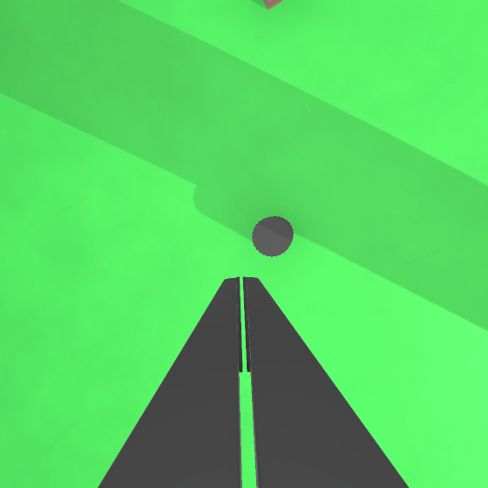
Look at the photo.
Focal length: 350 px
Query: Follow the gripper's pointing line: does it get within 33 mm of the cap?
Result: no
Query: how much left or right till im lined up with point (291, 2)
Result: right 41 mm
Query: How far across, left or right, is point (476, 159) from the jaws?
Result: right 162 mm
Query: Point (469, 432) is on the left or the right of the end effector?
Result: right
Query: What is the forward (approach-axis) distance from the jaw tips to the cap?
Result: 108 mm
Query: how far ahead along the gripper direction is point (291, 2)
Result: 210 mm
